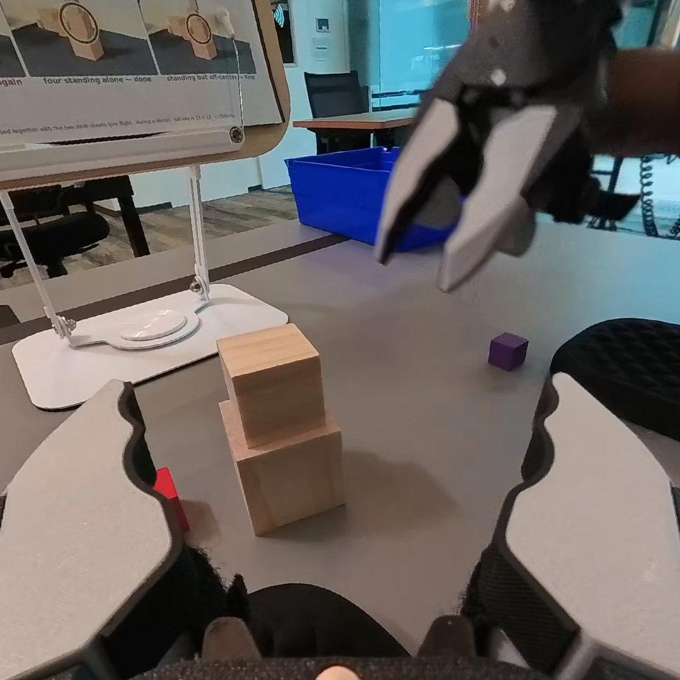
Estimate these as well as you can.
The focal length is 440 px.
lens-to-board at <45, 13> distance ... 30.8cm
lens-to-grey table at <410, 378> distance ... 33.2cm
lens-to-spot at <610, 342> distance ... 32.5cm
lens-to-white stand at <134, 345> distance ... 39.0cm
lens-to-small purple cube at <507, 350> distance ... 32.9cm
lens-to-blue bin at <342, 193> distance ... 66.6cm
